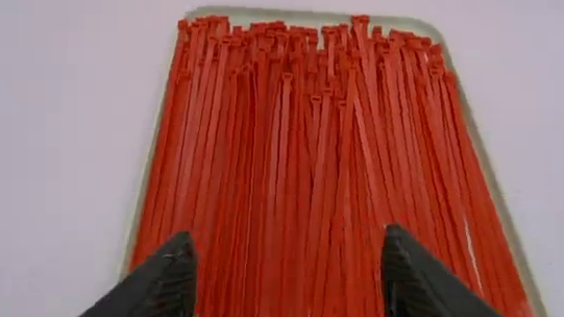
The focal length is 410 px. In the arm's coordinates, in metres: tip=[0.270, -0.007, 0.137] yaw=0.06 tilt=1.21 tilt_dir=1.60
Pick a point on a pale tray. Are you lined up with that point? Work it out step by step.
Pale tray: at (155, 123)
Where the gripper would land, going straight down: below the image
Error right in the image ≈ -0.092 m
Error up in the image ≈ 0.165 m
Image right, in the arm's axes = (cos(yaw), sin(yaw)) = (cos(0.06), sin(0.06)) = (0.998, 0.060)
Image up, in the arm's axes = (-sin(yaw), cos(yaw)) = (-0.060, 0.998)
Move = error right × image right + error up × image up = -0.092 × (0.998, 0.060) + 0.165 × (-0.060, 0.998) = (-0.102, 0.159) m
Target = tip + move = (0.270, -0.007) + (-0.102, 0.159) = (0.168, 0.152) m
Distance to move = √((-0.102)² + 0.159²) = 0.189 m
Lined up (within 0.02 m)? 0.189 ≥ 0.02, so no
